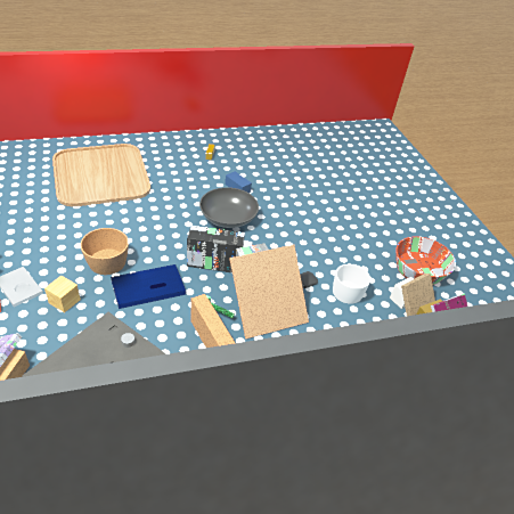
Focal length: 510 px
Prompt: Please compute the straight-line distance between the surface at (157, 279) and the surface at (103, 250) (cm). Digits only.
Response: 16

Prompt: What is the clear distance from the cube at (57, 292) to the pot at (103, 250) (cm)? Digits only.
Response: 7

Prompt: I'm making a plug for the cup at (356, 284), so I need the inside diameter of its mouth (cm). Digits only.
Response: 7

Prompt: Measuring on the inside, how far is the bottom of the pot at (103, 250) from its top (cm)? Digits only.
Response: 5

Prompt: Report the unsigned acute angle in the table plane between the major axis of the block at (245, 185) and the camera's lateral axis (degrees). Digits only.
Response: 47

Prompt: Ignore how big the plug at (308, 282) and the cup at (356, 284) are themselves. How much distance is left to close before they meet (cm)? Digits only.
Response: 3

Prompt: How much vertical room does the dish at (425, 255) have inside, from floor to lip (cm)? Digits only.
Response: 4

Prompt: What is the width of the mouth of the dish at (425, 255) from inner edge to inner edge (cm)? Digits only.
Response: 13

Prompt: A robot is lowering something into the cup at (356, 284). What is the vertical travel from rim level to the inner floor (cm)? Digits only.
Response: 5

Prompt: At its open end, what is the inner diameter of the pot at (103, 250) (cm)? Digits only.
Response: 10

